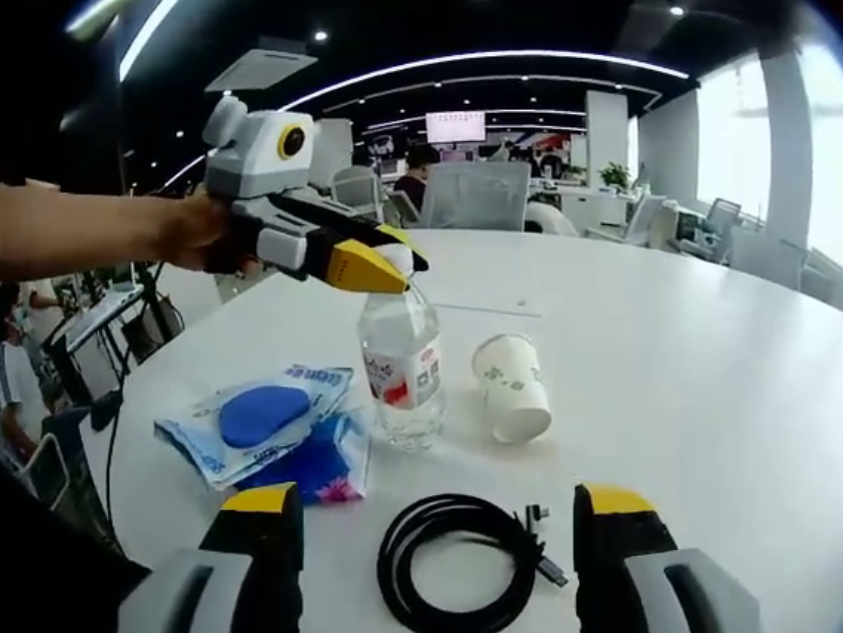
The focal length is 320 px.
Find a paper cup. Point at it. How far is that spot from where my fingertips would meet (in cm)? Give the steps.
Where the fingertips would meet: pixel (456, 478), depth ~ 12.8 cm
Paper cup: pixel (513, 387), depth ~ 25.7 cm
Forward = object depth - fingertip depth = 25.7 - 12.8 = 12.9 cm
Right of the fingertips ~ 5.9 cm
Down from the fingertips ~ -2.4 cm
Distance = sqrt(forward**2 + right**2 + down**2) = sqrt(12.9**2 + 5.9**2 + (-2.4)**2) = 14.4 cm
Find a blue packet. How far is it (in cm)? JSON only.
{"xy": [261, 418], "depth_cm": 26.4}
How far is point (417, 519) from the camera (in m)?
0.204
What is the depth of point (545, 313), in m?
0.486
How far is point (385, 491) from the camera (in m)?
0.246
